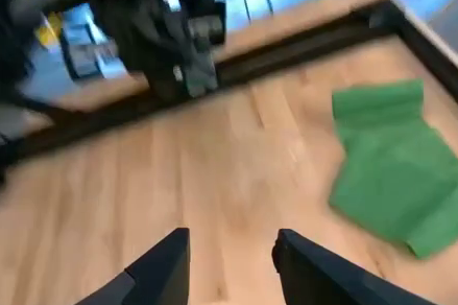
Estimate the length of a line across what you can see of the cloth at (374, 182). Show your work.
Actual size ≈ 14.6 cm
Edge pixels: (335, 209), (440, 138)
Apparent size = √((440 - 335)² + (209 - 138)²) = 127 px
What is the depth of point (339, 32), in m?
0.53
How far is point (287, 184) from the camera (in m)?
0.42
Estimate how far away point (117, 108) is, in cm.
60.4
